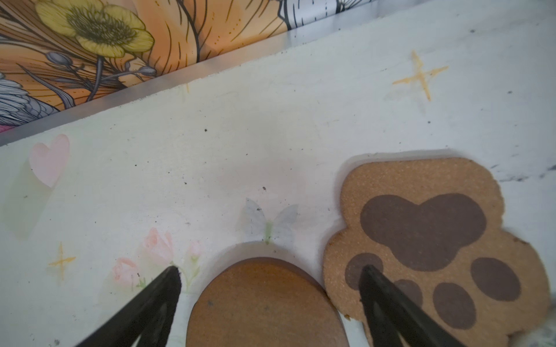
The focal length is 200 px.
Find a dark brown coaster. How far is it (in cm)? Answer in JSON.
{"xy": [263, 305], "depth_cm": 13.0}
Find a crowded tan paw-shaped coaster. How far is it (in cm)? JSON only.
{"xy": [423, 210], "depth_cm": 12.3}
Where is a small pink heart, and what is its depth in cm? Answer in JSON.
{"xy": [47, 160], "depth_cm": 19.5}
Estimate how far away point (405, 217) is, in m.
0.125
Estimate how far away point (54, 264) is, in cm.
17.9
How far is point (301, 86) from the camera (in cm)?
15.3
